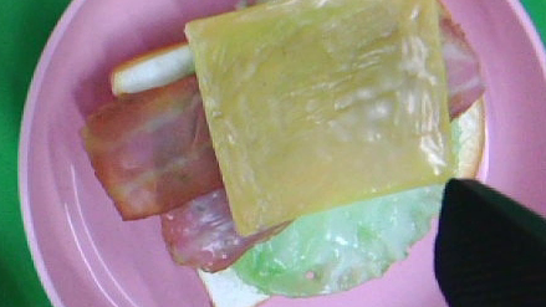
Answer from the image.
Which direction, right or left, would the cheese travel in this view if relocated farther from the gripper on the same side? Right.
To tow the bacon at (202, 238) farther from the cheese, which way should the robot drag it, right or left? Left.
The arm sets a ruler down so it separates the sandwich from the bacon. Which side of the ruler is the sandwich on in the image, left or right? Right.
